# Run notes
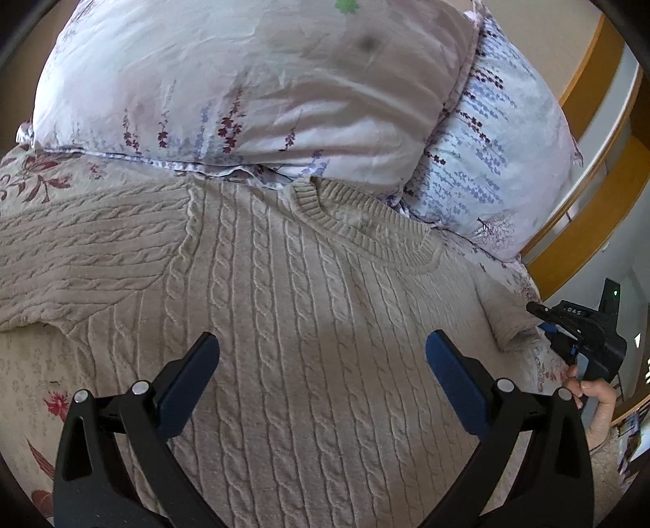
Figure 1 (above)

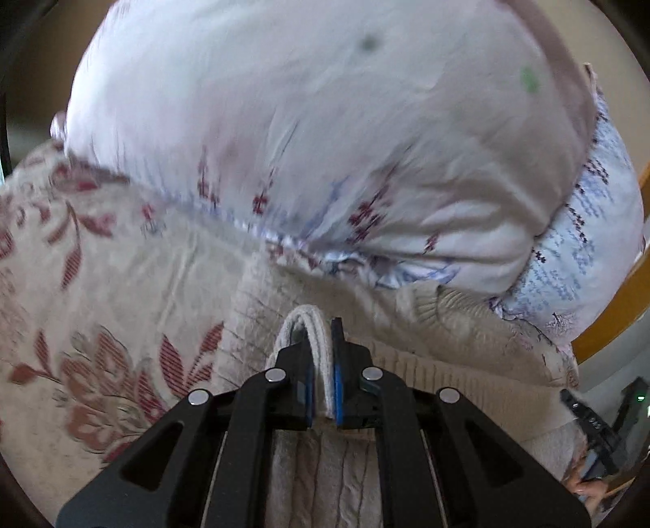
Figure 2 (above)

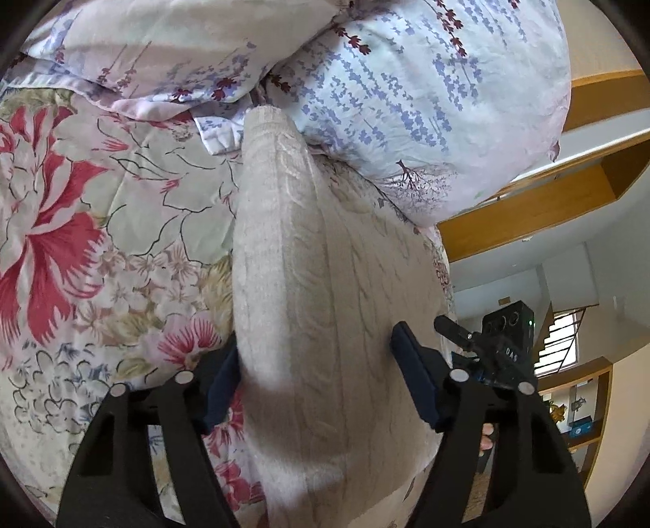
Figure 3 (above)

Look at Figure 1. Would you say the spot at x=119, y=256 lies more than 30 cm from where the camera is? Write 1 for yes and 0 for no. 0
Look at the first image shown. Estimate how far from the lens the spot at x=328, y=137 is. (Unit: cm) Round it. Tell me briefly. Somewhere near 22 cm.
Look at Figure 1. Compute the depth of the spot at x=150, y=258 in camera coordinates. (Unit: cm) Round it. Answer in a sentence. Its depth is about 14 cm.
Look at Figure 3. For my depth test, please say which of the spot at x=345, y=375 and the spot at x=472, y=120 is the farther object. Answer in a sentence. The spot at x=472, y=120, it's more distant.
